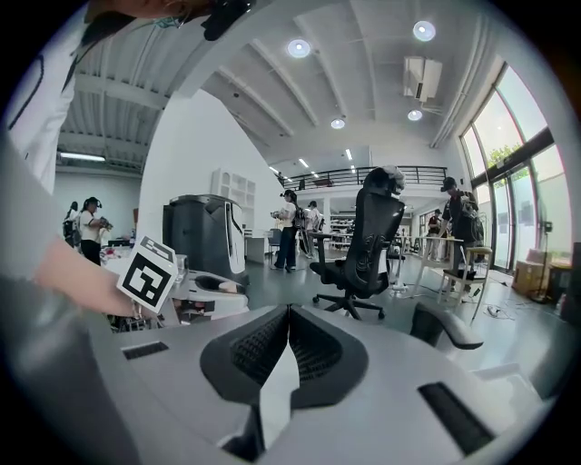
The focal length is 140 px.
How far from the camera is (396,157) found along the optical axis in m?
4.302

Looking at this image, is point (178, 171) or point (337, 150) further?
point (337, 150)

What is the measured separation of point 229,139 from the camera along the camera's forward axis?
8.138ft

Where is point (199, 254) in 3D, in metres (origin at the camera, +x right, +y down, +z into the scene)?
(-0.813, 0.167, 1.116)

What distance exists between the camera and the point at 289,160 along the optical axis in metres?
6.452

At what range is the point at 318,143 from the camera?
5694 mm

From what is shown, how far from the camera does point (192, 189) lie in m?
1.986

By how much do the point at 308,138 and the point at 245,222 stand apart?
5.634 metres

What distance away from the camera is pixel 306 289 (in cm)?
174.6

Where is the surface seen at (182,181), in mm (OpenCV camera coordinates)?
(-1720, -898, 1796)

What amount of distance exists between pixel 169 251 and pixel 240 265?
1452 millimetres

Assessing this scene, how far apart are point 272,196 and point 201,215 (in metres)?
3.007

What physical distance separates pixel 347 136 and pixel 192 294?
7288 millimetres

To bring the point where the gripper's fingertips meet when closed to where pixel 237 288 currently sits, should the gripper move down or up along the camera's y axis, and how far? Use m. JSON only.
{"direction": "down", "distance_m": 0.038}

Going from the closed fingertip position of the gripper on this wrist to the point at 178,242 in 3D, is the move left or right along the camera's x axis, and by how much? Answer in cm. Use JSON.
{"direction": "left", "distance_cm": 105.9}

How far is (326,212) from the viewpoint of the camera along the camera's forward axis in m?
6.095

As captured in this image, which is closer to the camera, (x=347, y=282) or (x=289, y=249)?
(x=347, y=282)

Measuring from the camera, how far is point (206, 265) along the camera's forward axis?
1.144 m

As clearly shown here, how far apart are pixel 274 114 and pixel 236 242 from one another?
629.6 cm

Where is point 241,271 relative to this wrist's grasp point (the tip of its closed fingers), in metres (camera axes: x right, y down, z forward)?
(-0.553, 0.358, 1.440)

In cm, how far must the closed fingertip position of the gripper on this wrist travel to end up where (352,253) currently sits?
81.7

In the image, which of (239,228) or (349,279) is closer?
(349,279)

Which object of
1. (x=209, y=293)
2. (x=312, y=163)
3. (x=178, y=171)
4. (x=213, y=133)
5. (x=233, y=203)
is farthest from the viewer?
(x=312, y=163)

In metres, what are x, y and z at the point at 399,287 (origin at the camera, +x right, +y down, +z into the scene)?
(1.548, 0.706, 1.516)

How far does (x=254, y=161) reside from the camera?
321.3 cm

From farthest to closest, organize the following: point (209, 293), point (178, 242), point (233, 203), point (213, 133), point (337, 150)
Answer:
point (337, 150), point (213, 133), point (233, 203), point (178, 242), point (209, 293)

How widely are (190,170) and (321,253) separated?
2465 mm
